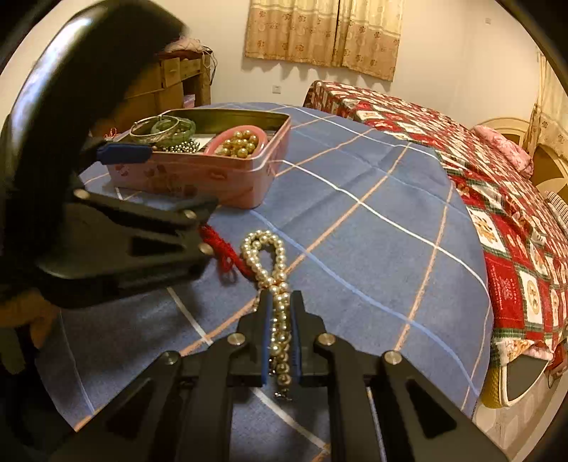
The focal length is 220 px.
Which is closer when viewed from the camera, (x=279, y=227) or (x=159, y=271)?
(x=159, y=271)

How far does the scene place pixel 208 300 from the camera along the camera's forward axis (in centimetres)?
12.9

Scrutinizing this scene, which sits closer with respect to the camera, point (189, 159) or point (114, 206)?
point (114, 206)

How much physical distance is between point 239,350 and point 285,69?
233.0 cm

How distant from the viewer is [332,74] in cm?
165.4

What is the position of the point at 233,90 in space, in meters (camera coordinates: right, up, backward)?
(-0.450, 1.539, -1.786)

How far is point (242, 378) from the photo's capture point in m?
0.063

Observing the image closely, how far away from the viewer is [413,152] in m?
0.265

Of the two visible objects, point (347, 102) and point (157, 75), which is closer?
point (347, 102)

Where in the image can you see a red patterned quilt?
(497,199)

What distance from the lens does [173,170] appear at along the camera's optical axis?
0.171 m

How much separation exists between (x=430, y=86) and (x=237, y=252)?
2.893 meters

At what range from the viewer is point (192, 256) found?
0.093 m

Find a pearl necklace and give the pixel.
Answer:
(263, 249)

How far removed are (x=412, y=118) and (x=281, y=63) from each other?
5.462ft

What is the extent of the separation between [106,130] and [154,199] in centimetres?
132.8

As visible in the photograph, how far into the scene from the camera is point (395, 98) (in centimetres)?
104.4

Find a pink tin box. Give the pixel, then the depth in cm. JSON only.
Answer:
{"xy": [199, 178], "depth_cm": 17.3}

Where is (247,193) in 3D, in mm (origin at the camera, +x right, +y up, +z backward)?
(-25, 40, -176)

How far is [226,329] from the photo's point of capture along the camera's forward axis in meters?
0.117
